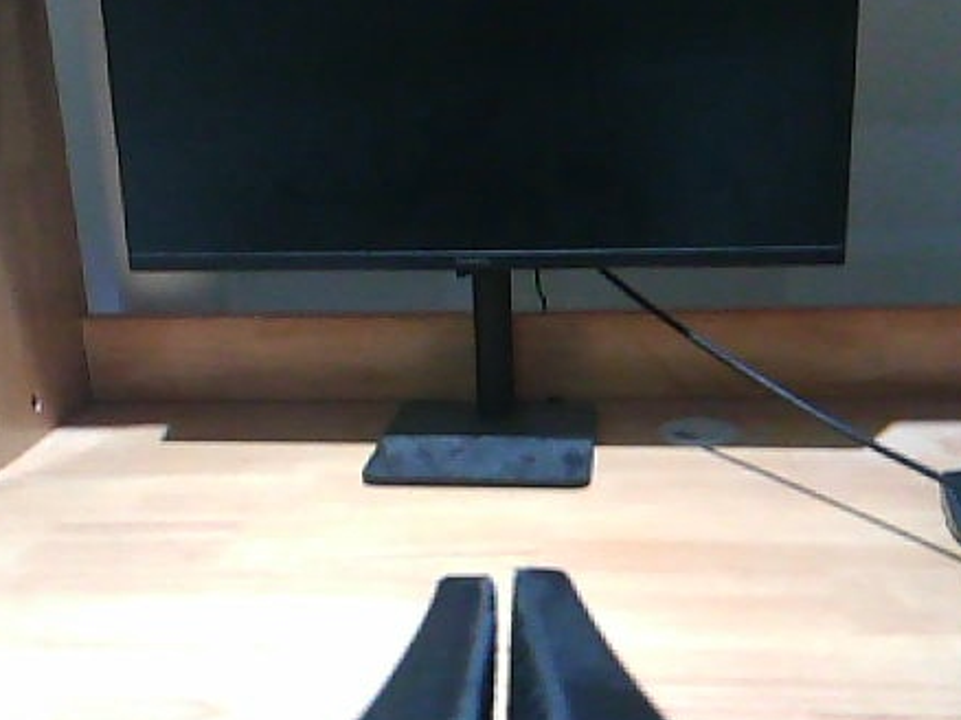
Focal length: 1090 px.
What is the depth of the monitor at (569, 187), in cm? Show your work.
True size: about 53.3 cm
Opposite edges: (121, 187), (848, 187)
Apparent size = 848 - 121 = 727 px
Depth = focal length * true size / apparent size = 1090 * 53.3 / 727 = 79.9 cm
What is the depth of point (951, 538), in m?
0.710
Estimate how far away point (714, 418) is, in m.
0.928
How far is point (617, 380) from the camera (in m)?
0.985
